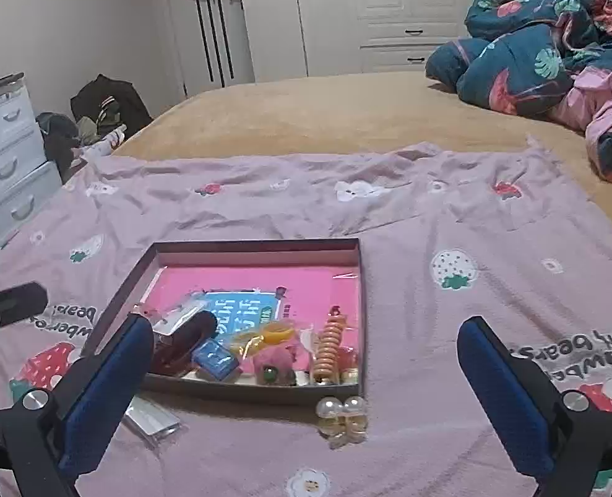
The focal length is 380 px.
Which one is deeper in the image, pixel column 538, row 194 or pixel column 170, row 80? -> pixel column 170, row 80
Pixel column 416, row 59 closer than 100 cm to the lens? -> no
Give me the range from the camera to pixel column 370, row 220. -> 57.2 cm
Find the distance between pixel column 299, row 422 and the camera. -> 32.8 cm
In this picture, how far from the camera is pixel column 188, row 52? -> 303.1 cm
